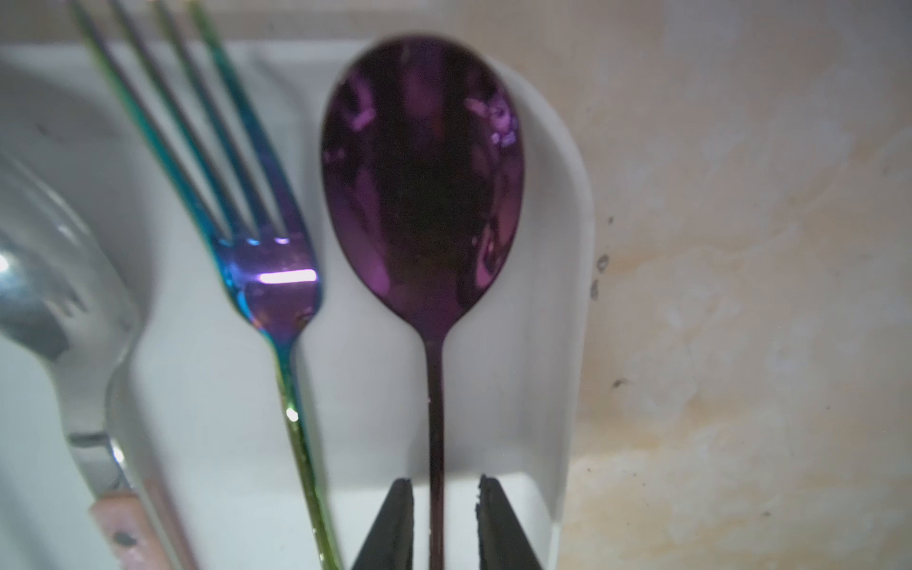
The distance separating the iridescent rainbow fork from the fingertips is 7.5 cm.
